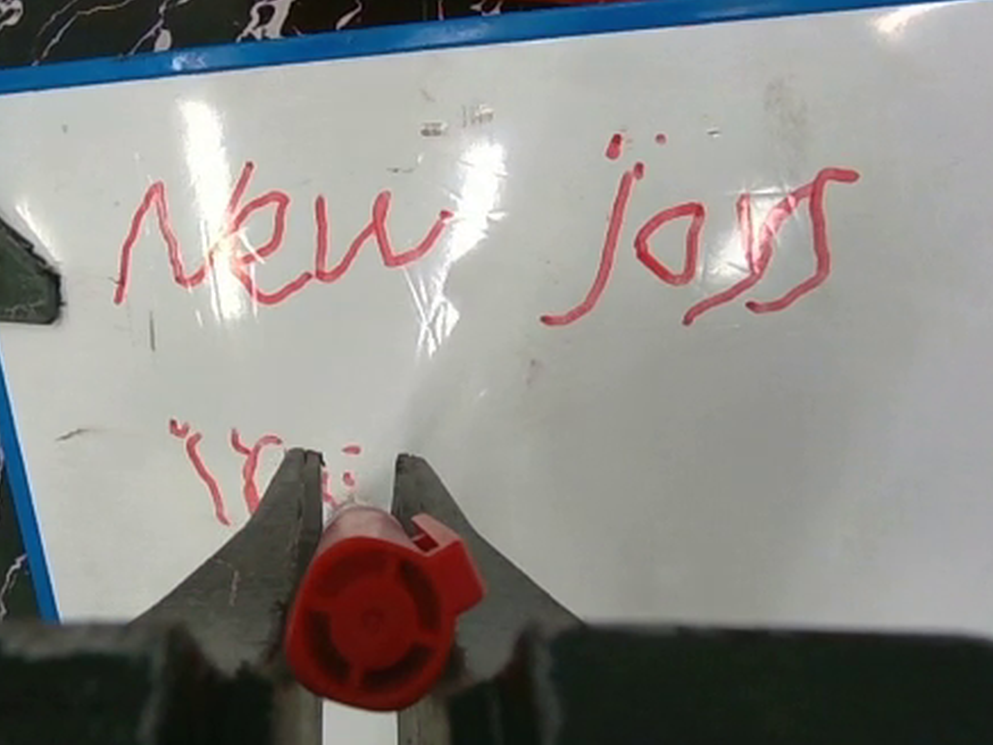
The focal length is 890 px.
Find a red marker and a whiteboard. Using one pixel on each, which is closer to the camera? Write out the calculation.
Red marker: pixel (380, 600), depth: about 8.1 cm
Whiteboard: pixel (719, 300), depth: about 19.1 cm
Comparison: 8.1 < 19.1
Closer: red marker
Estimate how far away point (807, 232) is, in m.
0.18
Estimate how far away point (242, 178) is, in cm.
21.1
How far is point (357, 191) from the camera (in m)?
0.20
